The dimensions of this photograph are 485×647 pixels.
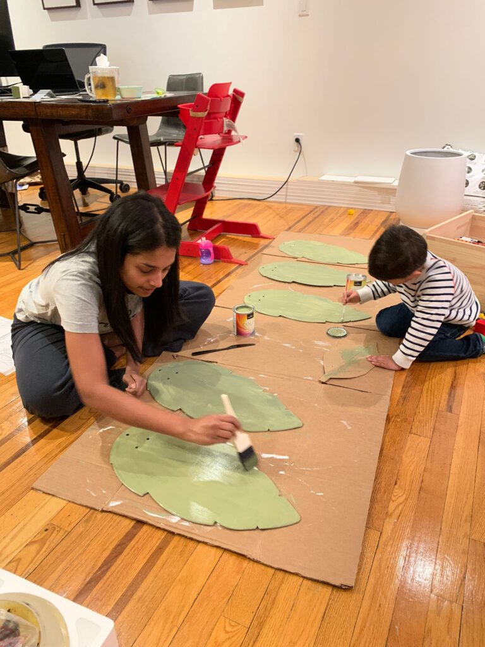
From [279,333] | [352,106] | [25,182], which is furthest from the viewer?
[25,182]

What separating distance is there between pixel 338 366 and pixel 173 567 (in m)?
0.87

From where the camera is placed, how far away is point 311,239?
9.23 ft

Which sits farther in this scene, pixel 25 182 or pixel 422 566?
pixel 25 182

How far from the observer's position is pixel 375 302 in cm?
208

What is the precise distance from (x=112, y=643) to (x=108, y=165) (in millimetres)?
4012

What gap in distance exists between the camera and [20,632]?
2.30 feet

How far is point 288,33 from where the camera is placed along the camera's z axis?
327 centimetres

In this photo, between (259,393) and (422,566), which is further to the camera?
(259,393)

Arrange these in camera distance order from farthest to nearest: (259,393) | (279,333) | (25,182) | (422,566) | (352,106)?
1. (25,182)
2. (352,106)
3. (279,333)
4. (259,393)
5. (422,566)

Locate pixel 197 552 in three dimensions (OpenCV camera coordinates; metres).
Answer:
(-0.10, 0.52, 1.05)

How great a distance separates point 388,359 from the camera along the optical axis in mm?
1643

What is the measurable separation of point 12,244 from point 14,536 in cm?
223

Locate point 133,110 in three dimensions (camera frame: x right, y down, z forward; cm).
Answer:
(-50, -97, 213)

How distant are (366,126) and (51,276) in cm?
280

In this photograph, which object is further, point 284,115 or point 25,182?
point 25,182

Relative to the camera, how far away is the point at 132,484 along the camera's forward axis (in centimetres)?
118

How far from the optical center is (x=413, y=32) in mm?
2990

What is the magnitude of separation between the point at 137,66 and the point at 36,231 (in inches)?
67.0

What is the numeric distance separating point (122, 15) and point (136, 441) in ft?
12.0

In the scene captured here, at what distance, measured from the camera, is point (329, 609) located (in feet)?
3.07

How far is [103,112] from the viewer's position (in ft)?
6.59

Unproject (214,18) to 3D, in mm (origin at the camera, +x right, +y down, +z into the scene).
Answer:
(-205, -2224, 3406)
